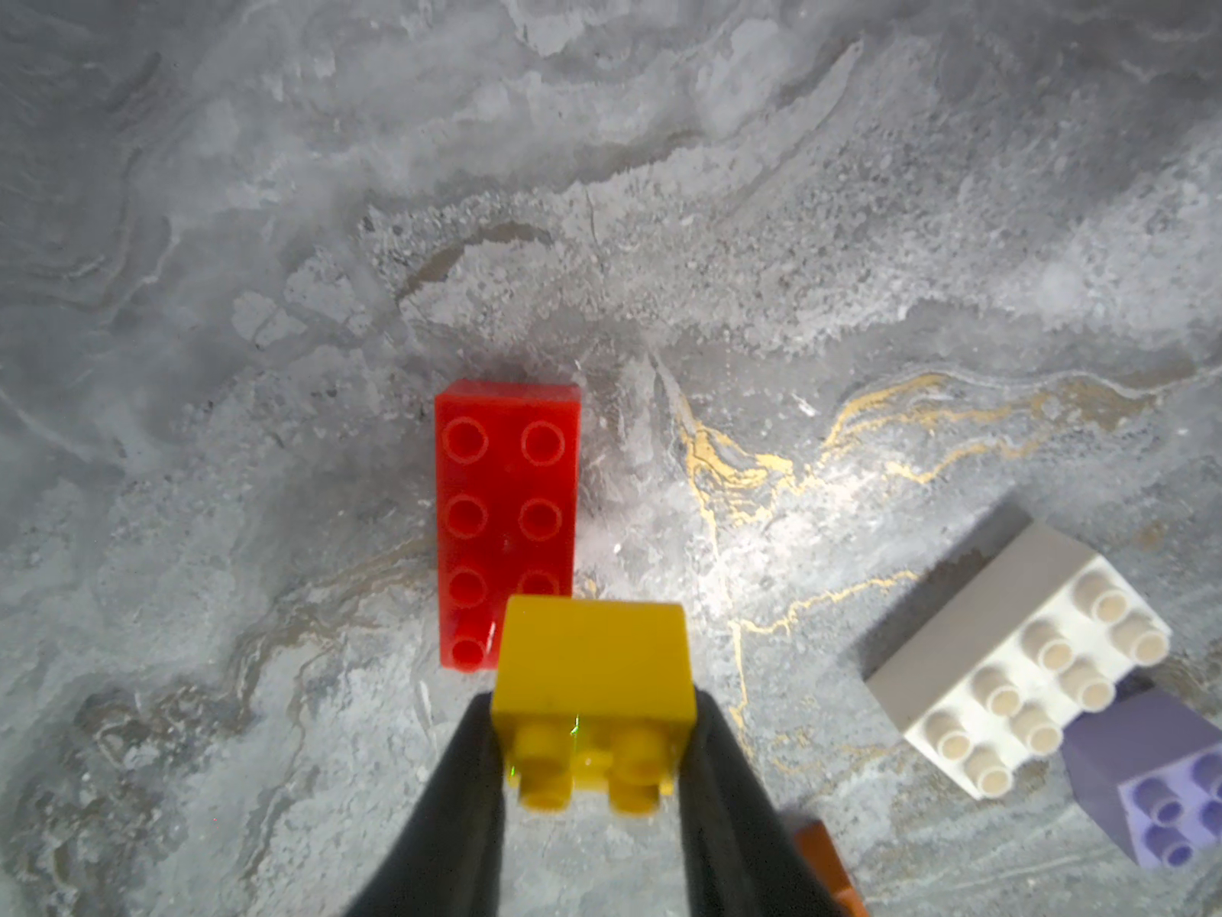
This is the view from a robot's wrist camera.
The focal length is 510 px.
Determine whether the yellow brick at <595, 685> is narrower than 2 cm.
nope

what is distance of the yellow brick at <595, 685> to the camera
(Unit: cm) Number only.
8.3

